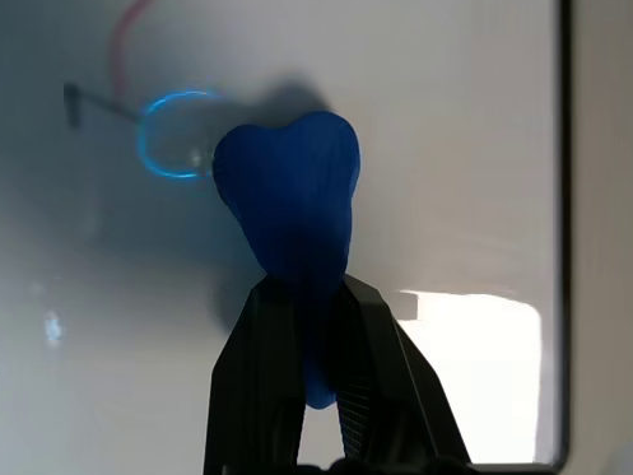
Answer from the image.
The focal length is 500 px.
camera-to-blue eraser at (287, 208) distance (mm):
127
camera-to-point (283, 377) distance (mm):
87
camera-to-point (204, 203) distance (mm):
153
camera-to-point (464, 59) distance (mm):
168
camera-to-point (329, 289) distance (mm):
128
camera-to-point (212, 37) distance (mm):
142
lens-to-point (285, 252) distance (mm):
127
